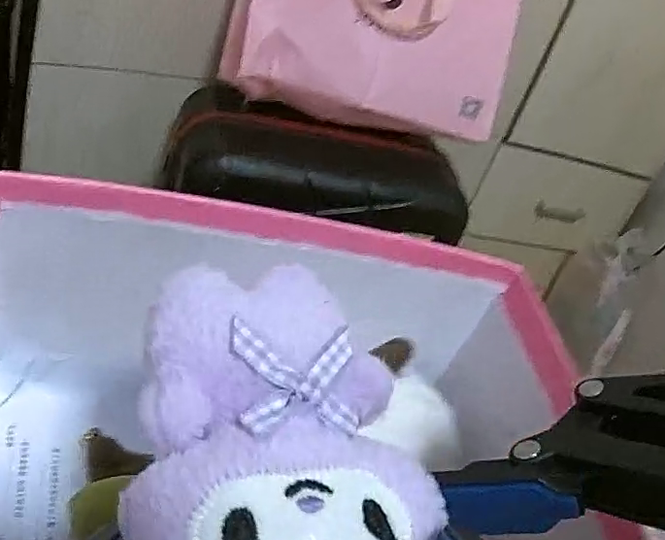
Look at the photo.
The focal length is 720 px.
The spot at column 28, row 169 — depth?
915 millimetres or so.
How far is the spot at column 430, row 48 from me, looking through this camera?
Looks like 798 millimetres.
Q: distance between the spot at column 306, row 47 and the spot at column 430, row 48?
They're about 145 millimetres apart.
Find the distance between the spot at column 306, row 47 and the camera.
Estimated at 758 millimetres.
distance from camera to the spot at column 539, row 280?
It's about 1311 millimetres away.
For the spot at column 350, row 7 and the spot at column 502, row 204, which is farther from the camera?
The spot at column 502, row 204 lies farther out.
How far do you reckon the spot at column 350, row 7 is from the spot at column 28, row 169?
Straight line: 478 millimetres.
